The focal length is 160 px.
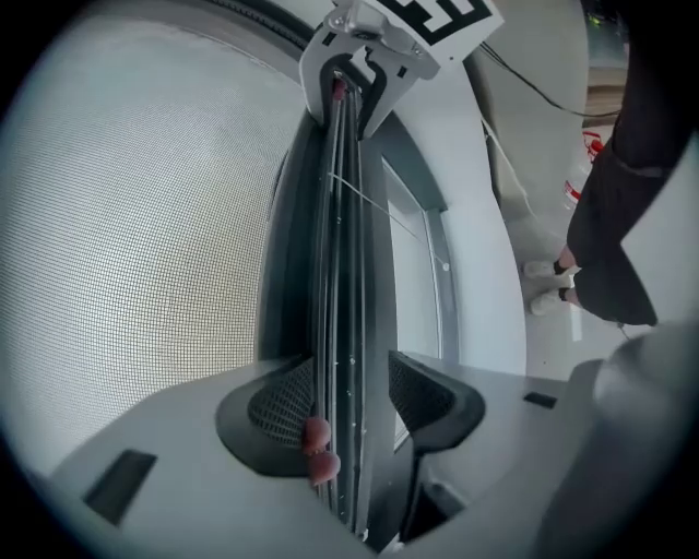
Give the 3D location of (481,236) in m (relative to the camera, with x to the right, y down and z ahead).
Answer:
(0.618, -0.196, 0.653)

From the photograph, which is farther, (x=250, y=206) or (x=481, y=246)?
(x=481, y=246)

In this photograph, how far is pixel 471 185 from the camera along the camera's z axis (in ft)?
2.047

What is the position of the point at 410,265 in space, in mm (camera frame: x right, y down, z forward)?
(214, -42, 574)

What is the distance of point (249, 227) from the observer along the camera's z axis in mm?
152

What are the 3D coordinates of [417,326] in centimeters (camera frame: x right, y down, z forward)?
(22.8, 16.9, 52.7)

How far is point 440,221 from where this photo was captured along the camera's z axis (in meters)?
0.757

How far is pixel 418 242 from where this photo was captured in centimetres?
68.9

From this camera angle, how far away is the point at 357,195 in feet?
0.602

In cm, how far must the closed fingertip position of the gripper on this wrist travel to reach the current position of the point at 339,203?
15.0

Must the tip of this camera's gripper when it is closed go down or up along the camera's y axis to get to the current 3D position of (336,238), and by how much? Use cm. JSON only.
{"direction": "up", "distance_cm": 9.2}

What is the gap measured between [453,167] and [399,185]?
0.809 feet

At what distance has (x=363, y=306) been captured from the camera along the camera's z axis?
15.1cm

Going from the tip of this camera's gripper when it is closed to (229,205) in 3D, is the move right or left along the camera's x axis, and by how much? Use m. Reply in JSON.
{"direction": "left", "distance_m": 0.131}

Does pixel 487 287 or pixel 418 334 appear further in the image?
pixel 487 287

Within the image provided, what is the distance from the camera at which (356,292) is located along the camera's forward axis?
6.00 inches

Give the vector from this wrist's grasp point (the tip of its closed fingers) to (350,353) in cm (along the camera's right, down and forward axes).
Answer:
(-0.9, 1.3, 2.8)

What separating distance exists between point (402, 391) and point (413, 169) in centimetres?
70.8

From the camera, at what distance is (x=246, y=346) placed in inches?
5.18

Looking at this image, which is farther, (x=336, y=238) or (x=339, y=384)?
(x=336, y=238)

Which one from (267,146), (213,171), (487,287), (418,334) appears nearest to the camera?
(213,171)

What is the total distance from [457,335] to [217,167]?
2.851ft

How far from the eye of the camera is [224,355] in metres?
0.116

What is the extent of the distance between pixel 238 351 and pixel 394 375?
0.438 feet

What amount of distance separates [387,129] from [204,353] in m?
0.634

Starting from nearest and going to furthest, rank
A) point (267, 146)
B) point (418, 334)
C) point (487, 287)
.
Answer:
point (267, 146) → point (418, 334) → point (487, 287)

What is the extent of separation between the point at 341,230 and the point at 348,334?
4.01 inches
